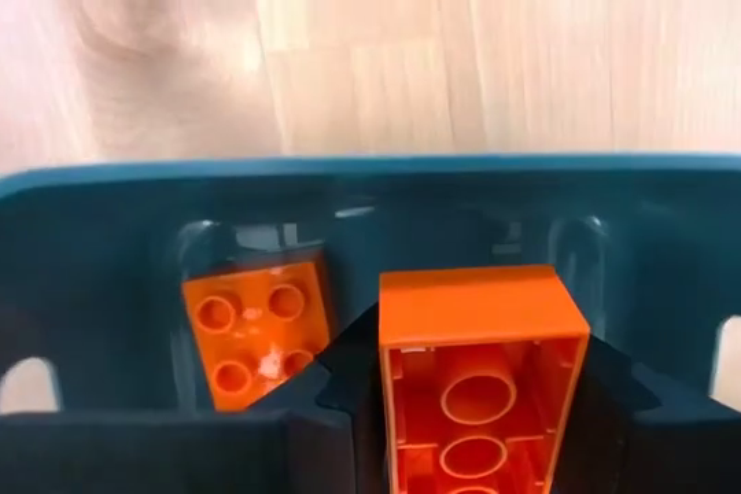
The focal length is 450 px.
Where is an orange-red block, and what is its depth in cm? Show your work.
Pixel: (483, 328)
Edge pixels: (383, 380), (577, 380)
Apparent span = 577 - 383 = 194 px
True span ≈ 3.1 cm
Distance = focal length · true span / apparent span = 450 · 3.1 / 194 = 7.2 cm
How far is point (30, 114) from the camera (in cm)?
11.6
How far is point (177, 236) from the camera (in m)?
0.124
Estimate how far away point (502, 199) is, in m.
0.134
